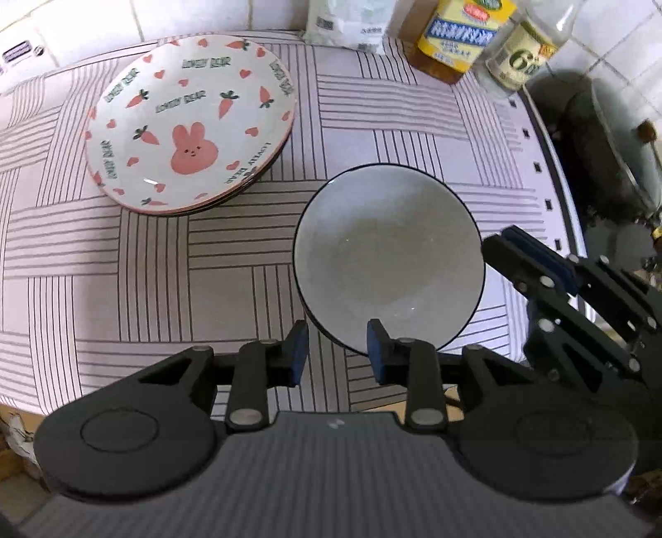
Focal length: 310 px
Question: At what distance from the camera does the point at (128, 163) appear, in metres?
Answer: roughly 0.226 m

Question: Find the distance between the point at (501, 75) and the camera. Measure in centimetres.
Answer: roughly 32.2 cm

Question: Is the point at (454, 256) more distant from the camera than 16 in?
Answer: no

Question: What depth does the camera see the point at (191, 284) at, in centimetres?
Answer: roughly 21.3 cm

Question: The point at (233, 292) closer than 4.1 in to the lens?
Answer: no

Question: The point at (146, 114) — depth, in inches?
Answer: roughly 9.3 in

